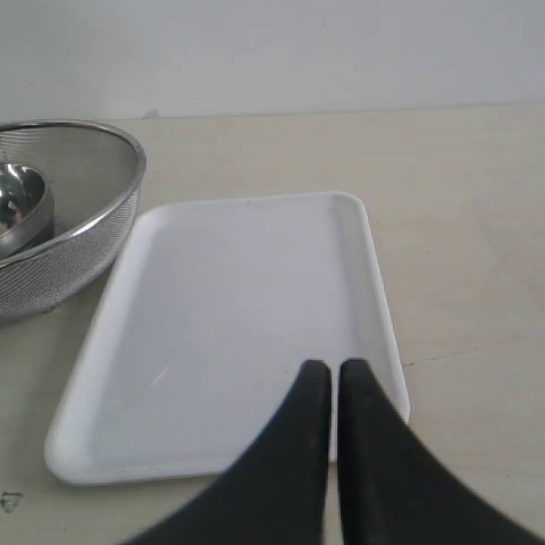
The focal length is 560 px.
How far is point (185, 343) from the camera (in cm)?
36.1
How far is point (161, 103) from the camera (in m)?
0.65
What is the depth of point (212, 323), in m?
0.38
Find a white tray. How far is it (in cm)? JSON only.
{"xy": [228, 292], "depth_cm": 40.2}
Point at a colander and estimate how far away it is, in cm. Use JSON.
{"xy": [92, 164], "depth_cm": 46.0}
